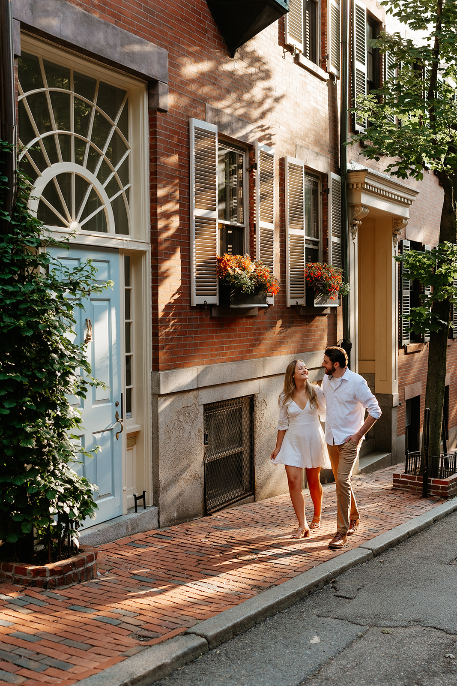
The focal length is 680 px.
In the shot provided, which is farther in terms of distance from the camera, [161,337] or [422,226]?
[422,226]

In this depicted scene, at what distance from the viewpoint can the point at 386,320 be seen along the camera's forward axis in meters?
13.7

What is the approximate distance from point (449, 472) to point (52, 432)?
268 inches

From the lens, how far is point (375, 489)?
33.6 ft

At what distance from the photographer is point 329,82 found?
1134cm

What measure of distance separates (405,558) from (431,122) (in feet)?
19.3

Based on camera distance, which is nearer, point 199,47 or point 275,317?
point 199,47

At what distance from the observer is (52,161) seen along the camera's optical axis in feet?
19.9

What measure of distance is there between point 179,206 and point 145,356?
1.72 metres

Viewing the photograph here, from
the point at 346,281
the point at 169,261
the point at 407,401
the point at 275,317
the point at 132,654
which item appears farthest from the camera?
the point at 407,401

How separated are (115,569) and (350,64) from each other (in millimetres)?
9739

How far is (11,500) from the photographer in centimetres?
493

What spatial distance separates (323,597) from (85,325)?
3.17 metres

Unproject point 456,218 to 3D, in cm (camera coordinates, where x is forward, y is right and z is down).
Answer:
(1022, 345, -189)

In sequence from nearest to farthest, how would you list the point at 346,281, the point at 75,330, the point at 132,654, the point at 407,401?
the point at 132,654 → the point at 75,330 → the point at 346,281 → the point at 407,401

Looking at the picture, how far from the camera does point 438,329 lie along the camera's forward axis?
32.4 ft

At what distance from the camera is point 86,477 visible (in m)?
6.38

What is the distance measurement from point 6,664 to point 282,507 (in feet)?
17.3

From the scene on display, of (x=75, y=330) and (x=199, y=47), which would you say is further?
(x=199, y=47)

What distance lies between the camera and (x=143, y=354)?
23.3 ft

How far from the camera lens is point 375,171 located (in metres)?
12.5

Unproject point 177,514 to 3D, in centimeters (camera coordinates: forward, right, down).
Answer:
(745, -57, 189)

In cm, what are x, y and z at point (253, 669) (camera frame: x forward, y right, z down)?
(424, 16, 205)
